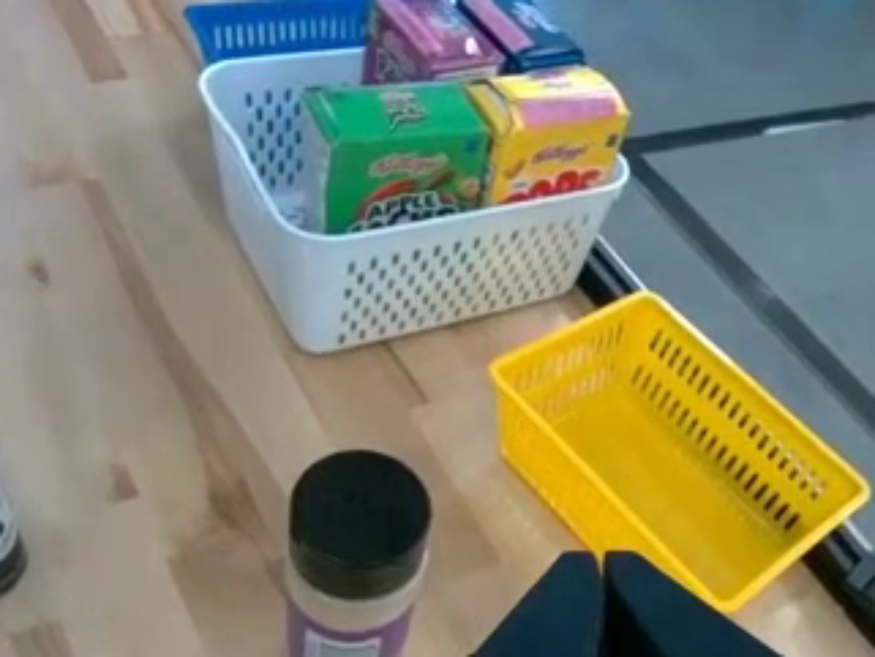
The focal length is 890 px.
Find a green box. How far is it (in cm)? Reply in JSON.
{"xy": [396, 140], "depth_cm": 37.7}
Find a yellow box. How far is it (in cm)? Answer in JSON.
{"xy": [554, 110], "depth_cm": 41.0}
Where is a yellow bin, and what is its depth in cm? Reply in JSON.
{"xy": [688, 478], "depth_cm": 45.4}
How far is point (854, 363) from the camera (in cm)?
182.5
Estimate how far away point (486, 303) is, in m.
0.483
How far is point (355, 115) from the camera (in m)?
0.376
